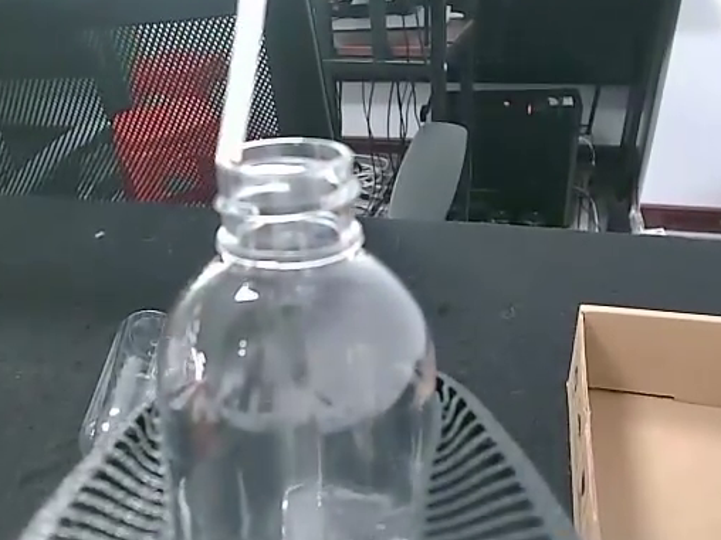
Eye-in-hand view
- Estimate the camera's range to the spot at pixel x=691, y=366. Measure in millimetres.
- Roughly 311mm.
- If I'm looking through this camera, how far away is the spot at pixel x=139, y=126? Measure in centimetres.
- Roughly 61.9cm.
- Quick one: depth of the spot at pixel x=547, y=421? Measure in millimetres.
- Roughly 316mm.
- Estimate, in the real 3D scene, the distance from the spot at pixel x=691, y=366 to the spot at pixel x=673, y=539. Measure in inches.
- Roughly 3.3in.
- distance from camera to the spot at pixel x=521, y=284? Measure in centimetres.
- Roughly 40.4cm.
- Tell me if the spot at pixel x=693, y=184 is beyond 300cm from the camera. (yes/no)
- No.
